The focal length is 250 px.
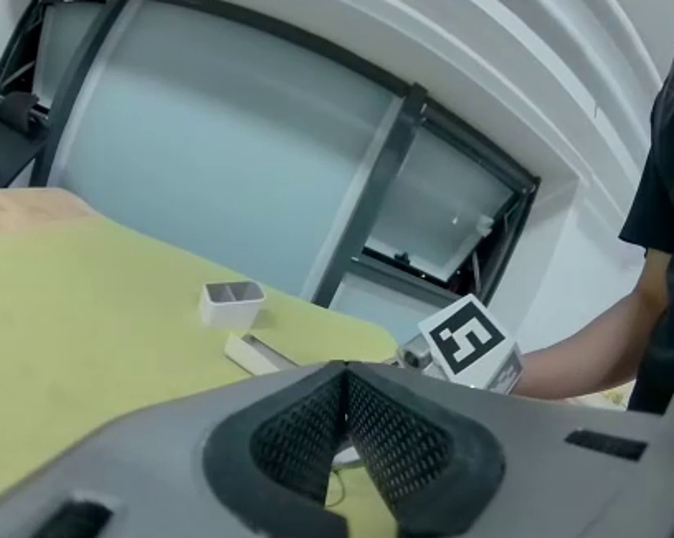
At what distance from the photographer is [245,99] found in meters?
0.961

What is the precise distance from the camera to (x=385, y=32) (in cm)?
68.8

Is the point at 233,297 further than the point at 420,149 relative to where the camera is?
No

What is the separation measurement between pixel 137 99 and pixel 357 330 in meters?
1.489

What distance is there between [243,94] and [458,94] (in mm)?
984

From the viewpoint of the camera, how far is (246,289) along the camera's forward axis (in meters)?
0.597

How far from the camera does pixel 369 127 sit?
1.072 meters

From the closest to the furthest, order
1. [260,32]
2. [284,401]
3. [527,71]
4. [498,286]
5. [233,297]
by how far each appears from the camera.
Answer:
[284,401] < [233,297] < [527,71] < [260,32] < [498,286]

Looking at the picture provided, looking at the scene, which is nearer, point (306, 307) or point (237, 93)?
point (306, 307)

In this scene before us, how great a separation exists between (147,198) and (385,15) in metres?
1.326

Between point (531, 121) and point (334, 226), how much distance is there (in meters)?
1.037

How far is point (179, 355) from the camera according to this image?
38.2cm

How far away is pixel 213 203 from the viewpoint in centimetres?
108.2

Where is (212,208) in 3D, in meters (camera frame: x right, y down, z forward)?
(-0.593, -0.276, 1.087)

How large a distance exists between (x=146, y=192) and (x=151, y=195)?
0.111 feet

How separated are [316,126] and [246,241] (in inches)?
25.24

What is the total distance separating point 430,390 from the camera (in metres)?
0.082

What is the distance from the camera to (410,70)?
2.815ft

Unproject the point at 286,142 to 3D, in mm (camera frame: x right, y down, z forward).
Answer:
(-236, -579, 1045)

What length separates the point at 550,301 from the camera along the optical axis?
105.1 centimetres

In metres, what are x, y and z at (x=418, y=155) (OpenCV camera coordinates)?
(0.431, -0.589, 1.182)

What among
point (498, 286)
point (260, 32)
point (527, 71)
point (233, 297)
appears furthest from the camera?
point (498, 286)

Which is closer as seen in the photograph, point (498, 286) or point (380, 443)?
point (380, 443)
